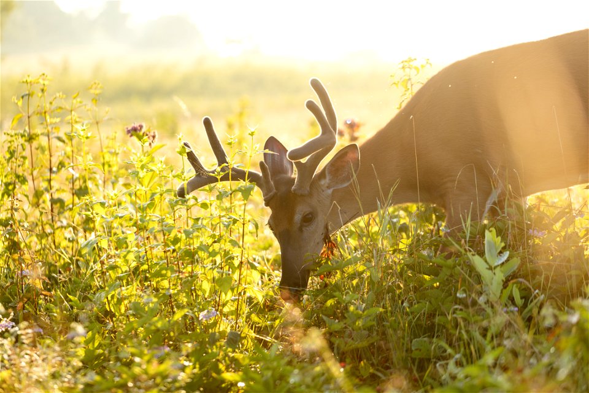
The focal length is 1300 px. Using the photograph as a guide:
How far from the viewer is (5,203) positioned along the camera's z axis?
9.25 m

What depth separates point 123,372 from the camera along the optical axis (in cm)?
509

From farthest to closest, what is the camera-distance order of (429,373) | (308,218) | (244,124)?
1. (244,124)
2. (308,218)
3. (429,373)

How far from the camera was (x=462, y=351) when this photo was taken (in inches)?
224

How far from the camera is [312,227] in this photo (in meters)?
9.99

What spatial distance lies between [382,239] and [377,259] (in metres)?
0.30

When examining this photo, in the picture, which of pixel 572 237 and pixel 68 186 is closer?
pixel 572 237

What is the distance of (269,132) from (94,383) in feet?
64.4

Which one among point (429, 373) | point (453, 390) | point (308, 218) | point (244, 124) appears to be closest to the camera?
point (453, 390)

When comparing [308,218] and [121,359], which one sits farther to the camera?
[308,218]

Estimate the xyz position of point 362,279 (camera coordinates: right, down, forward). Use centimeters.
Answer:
(40, 49, 773)

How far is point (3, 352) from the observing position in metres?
6.70

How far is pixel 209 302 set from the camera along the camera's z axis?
733 cm

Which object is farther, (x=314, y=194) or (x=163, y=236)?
(x=314, y=194)

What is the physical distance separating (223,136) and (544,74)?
16.2m

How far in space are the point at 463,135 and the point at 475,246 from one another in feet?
7.71

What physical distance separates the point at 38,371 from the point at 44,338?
5.32ft

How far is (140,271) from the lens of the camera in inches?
307

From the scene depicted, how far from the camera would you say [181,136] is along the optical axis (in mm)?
7605

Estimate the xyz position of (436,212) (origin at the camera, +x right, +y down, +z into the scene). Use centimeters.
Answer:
(117, 13, 1071)

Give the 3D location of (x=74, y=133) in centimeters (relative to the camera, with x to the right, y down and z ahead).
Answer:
(-135, -39, 797)

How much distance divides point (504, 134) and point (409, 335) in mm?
3512

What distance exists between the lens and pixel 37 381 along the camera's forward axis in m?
5.73
